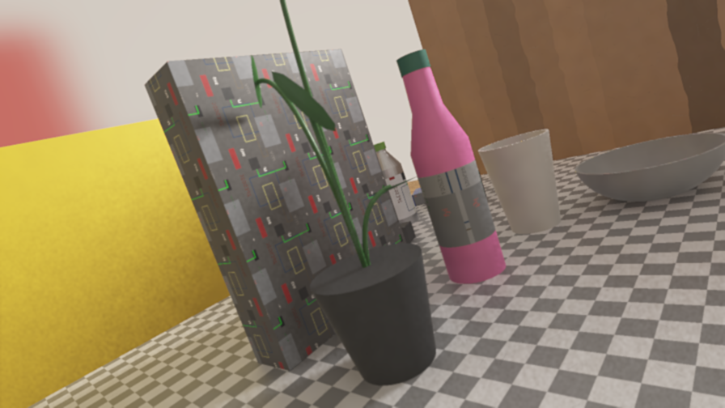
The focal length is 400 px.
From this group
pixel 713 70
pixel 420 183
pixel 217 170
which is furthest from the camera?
pixel 713 70

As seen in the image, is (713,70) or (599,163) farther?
(713,70)

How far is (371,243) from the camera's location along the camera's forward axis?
0.445 meters

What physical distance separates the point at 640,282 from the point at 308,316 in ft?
0.894

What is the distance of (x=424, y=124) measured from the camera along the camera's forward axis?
0.383 m

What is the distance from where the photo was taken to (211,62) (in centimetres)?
33.5

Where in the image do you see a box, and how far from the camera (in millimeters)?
(273,186), 362 millimeters

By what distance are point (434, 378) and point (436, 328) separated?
0.219 ft

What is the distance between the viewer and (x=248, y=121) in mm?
353

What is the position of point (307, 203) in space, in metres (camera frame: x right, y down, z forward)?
(-0.053, 0.000, 0.388)

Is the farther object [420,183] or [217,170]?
[420,183]

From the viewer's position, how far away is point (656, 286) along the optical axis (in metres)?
0.290

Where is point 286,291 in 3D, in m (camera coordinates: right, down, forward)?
(-0.068, 0.078, 0.356)

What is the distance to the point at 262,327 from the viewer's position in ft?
1.158

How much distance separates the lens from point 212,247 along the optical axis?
36.3cm

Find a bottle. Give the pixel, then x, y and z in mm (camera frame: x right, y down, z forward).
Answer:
(449, 179), at (83, -23, 379)

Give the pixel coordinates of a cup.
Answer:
(524,180)

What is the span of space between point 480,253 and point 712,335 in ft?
0.609

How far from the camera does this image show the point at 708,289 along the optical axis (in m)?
0.267

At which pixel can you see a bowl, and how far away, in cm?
[655, 176], 40.9 cm

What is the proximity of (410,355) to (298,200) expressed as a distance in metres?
0.177
